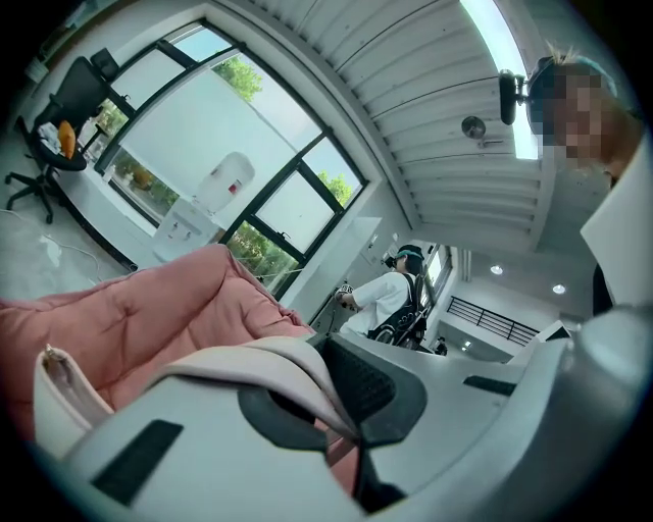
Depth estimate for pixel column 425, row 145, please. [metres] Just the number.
1.411
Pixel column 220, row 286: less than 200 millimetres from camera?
no
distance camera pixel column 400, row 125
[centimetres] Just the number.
139.9
